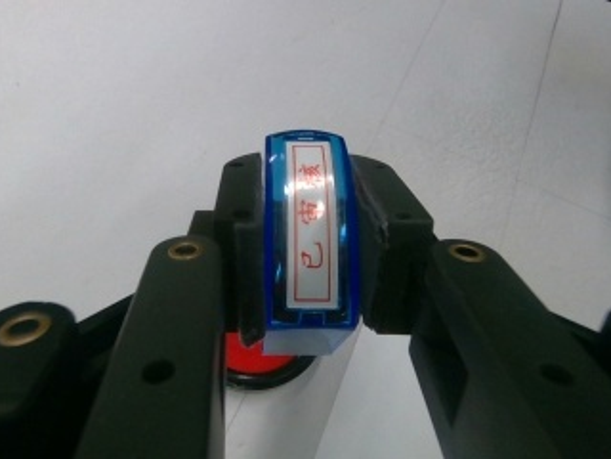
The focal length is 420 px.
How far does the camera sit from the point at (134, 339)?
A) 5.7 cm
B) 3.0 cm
A) 5.7 cm
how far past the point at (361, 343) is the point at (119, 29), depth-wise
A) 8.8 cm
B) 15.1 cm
A) 8.8 cm
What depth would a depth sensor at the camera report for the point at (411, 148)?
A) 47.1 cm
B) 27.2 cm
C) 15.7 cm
B) 27.2 cm
